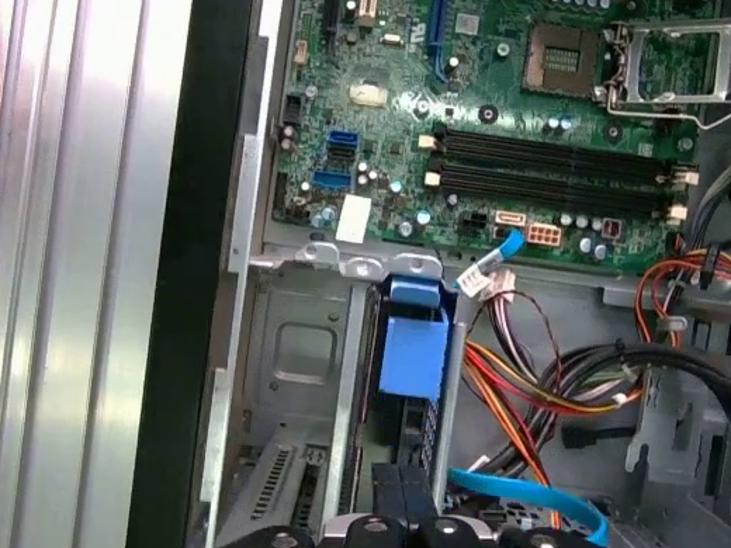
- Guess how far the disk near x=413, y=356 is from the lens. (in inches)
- Around 7.6 in
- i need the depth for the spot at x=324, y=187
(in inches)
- Around 12.9 in
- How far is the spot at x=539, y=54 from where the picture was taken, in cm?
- Around 32.9 cm
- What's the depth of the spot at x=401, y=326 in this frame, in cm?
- Around 19.2 cm
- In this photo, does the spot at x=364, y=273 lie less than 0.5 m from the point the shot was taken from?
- Yes
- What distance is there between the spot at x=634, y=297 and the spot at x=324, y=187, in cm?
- Around 19.2 cm
